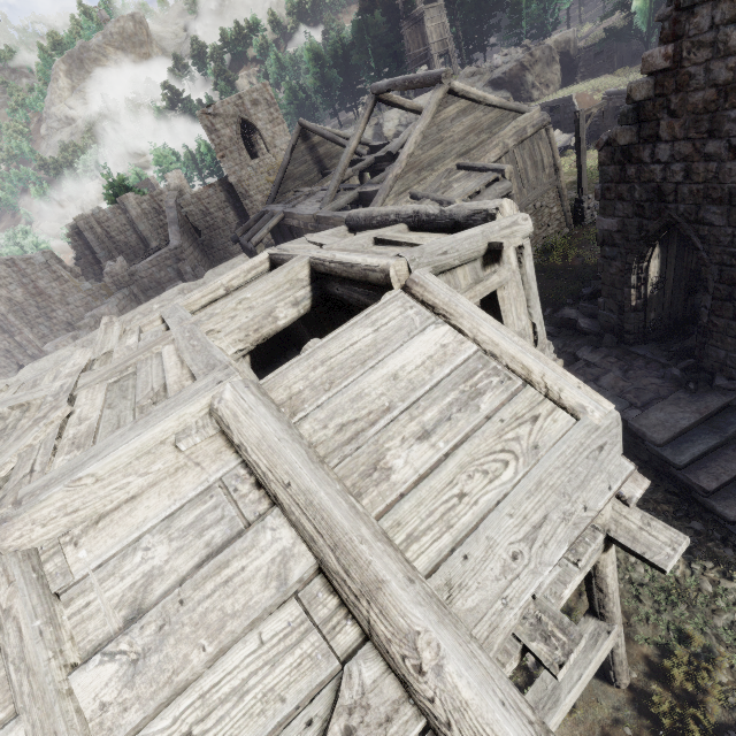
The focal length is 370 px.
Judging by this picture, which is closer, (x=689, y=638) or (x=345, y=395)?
(x=345, y=395)

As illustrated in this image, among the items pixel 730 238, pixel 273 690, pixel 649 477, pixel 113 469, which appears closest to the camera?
pixel 273 690

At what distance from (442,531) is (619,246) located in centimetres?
1028

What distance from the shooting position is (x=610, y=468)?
3143mm

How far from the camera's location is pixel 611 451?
323 cm

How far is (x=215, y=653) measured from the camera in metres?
2.53

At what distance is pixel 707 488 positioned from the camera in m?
8.02

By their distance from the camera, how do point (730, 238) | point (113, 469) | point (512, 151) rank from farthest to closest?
point (512, 151)
point (730, 238)
point (113, 469)

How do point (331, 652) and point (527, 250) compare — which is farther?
point (527, 250)

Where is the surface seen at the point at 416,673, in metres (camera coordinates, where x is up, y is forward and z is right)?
(-1.89, 2.27, 0.30)

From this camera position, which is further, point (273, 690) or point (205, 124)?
point (205, 124)

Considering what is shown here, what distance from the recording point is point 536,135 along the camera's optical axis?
49.5 ft

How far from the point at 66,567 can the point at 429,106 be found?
14.7 meters

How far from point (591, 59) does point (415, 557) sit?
46097 mm

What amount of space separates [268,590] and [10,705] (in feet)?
6.05

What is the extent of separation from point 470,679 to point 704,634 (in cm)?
823

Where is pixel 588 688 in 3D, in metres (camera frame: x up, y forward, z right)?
(-6.23, 7.16, 4.28)

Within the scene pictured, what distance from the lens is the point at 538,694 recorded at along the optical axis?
5305 mm

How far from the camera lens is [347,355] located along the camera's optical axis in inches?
153

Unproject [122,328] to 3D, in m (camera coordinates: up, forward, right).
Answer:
(0.73, 6.75, -4.50)

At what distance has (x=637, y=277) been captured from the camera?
9.90 meters

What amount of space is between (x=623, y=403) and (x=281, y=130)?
31.2 meters

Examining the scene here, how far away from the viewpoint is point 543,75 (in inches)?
1291
